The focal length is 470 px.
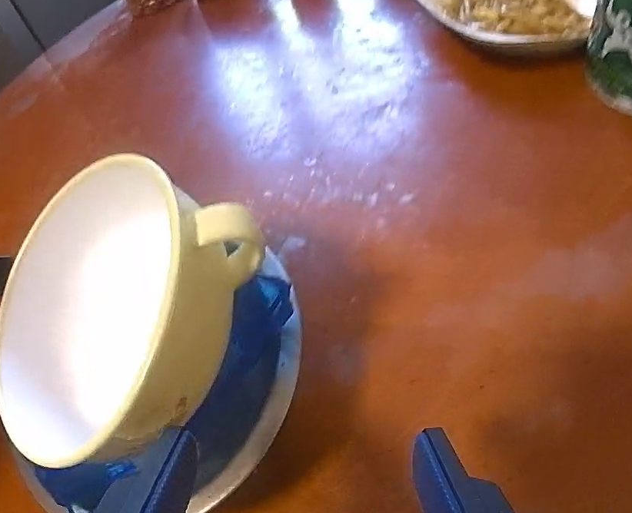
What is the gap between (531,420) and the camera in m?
0.168

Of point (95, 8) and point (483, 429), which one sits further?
point (95, 8)

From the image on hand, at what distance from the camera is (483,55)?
1.081 ft

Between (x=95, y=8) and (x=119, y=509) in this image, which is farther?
(x=95, y=8)

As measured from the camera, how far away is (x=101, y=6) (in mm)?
1135

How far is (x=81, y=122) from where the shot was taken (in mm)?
437

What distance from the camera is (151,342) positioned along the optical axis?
12.0 cm

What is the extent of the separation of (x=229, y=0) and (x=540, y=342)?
0.553 m

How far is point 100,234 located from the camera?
0.583 ft

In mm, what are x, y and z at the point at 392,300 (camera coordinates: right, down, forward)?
(36, 20, 219)

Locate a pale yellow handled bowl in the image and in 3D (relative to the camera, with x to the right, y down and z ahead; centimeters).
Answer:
(103,311), at (-8.5, 2.0, 17.5)

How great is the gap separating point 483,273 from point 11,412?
0.213 meters

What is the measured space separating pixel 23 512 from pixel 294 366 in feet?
0.597

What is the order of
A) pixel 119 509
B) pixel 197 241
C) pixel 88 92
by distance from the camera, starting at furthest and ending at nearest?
1. pixel 88 92
2. pixel 197 241
3. pixel 119 509

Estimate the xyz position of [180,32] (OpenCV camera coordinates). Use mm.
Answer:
(-161, -276, 514)

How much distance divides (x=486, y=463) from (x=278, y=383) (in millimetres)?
87

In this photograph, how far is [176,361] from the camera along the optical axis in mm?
127

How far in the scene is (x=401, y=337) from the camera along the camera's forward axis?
206mm
